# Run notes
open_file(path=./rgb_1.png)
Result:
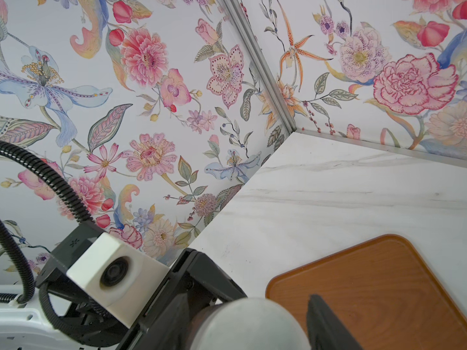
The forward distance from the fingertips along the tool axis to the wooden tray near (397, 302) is 186 mm.
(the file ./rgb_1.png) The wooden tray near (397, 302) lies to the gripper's right.
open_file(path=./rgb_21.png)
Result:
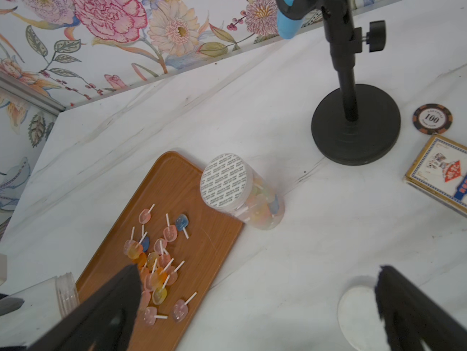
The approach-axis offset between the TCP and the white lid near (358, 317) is 82 mm.
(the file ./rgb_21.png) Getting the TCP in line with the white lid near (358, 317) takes 99 mm to the right and 161 mm down.
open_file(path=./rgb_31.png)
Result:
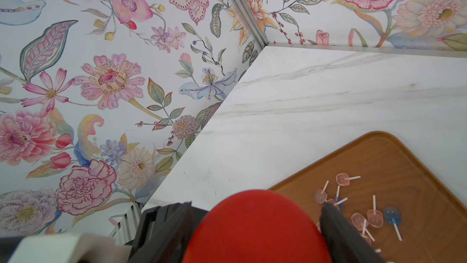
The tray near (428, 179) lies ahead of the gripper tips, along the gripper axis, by 146 mm.
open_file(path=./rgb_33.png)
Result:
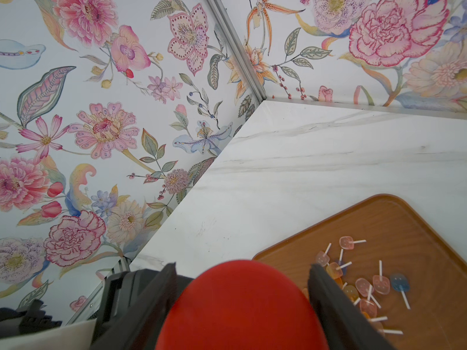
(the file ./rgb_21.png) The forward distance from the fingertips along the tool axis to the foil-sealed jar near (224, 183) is 133 mm.
